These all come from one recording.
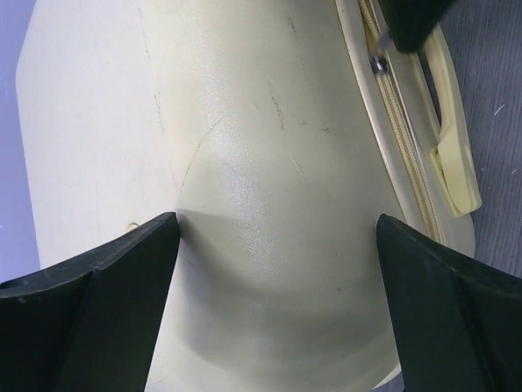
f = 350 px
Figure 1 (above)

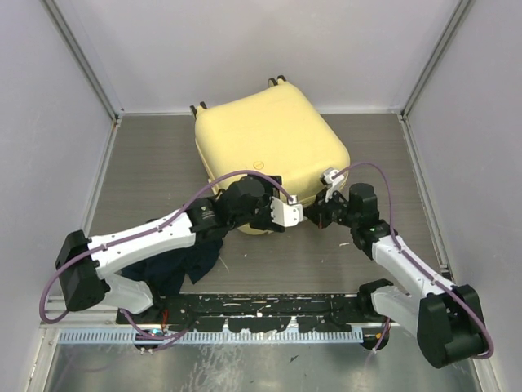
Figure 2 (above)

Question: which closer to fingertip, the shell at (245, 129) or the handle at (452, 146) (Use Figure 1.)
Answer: Should be the shell.

